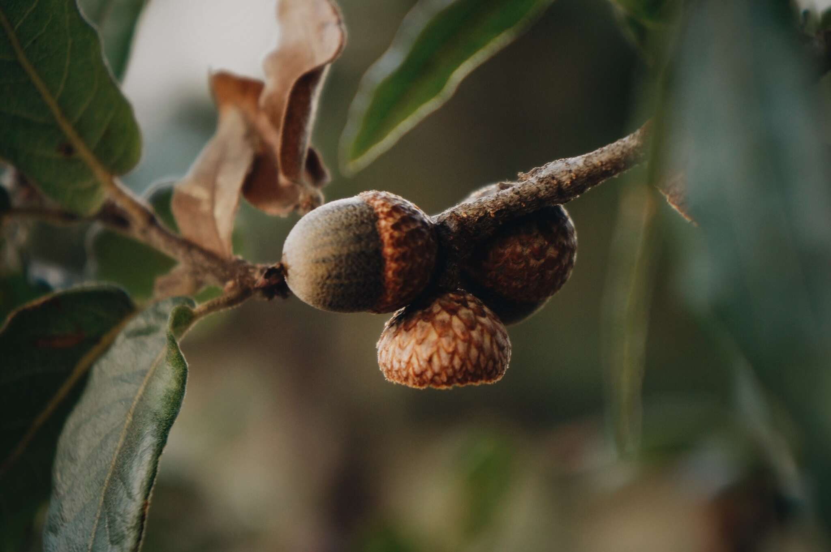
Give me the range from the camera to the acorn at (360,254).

9.1 cm.

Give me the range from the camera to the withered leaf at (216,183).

11.2 cm.

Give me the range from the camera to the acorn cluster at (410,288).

9.5 cm.

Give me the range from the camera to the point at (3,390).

11.0 cm.

